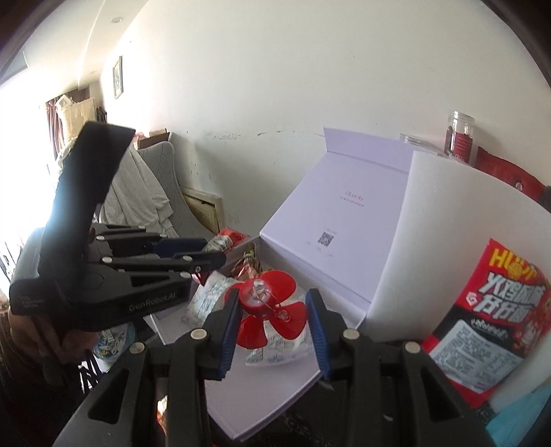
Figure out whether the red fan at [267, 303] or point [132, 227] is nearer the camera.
red fan at [267, 303]

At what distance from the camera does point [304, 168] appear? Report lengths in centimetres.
55.7

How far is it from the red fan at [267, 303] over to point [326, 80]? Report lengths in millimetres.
515

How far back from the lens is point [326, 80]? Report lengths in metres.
0.388

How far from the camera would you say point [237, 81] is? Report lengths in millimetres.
533

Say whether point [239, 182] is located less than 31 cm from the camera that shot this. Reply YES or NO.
NO.

